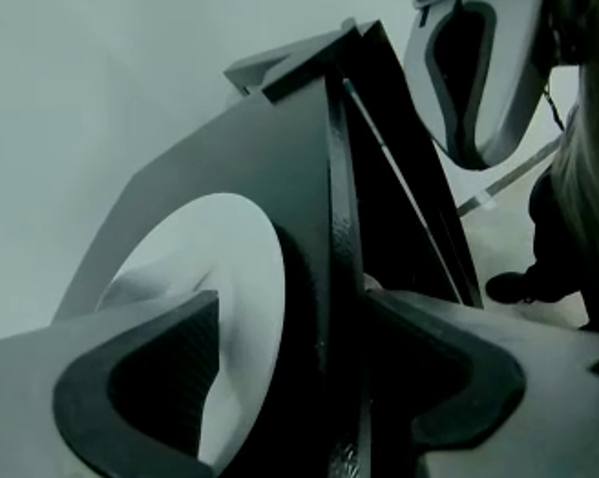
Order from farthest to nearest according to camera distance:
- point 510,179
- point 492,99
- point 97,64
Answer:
point 510,179 > point 97,64 > point 492,99

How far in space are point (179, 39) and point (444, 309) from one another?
0.610 m

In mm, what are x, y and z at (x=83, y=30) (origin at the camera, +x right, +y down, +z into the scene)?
(-441, -389, 353)

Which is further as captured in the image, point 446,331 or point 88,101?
point 88,101

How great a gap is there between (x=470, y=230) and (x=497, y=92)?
3.899 ft

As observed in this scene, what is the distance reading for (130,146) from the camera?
1.720ft

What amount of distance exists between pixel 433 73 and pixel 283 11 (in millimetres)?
465

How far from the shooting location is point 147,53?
0.432m

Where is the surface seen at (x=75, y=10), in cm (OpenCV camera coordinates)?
(-44.8, -41.8, 32.0)

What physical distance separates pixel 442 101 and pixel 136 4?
58.4cm

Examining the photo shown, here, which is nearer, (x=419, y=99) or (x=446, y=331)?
(x=446, y=331)

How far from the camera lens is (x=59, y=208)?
0.423m

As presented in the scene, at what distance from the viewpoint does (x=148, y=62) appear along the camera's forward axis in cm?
44.6

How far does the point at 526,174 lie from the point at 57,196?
160.8 centimetres

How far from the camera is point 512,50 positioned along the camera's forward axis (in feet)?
0.307

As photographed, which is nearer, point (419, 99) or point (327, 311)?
point (327, 311)

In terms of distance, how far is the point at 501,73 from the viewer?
0.327 ft

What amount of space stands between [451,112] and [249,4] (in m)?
0.506

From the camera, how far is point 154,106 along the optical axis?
1.706 feet

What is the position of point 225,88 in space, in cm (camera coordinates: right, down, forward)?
(-16.4, -32.4, 52.6)

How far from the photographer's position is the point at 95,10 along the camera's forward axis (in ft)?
1.102

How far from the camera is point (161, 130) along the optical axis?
1.839 feet

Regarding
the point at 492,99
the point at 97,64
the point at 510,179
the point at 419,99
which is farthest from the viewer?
the point at 510,179
